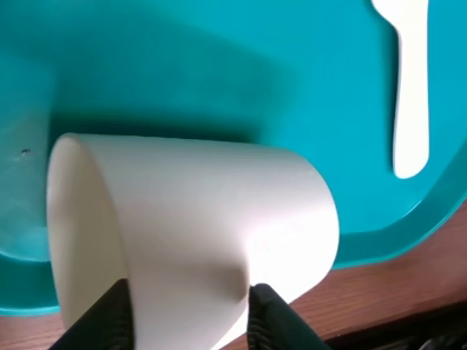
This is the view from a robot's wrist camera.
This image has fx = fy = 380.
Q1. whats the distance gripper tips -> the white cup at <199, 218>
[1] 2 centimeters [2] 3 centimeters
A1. [1] 2 centimeters

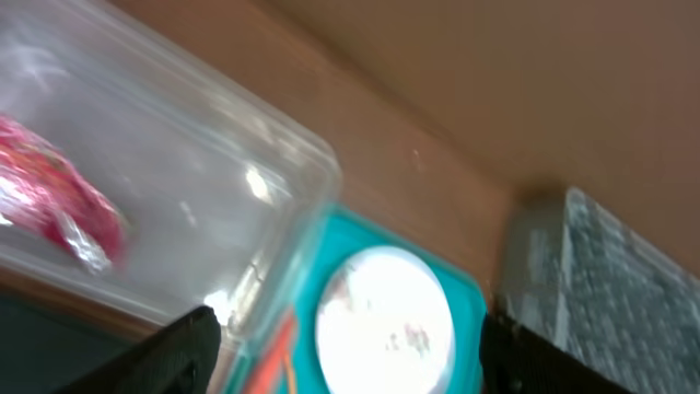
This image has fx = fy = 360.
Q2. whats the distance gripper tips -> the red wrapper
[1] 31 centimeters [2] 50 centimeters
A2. [1] 31 centimeters

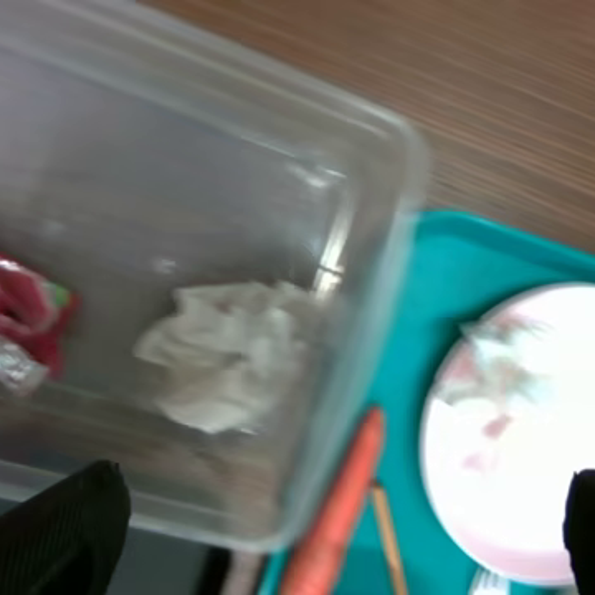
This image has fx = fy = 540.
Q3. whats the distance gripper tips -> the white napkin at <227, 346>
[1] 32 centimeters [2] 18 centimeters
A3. [2] 18 centimeters

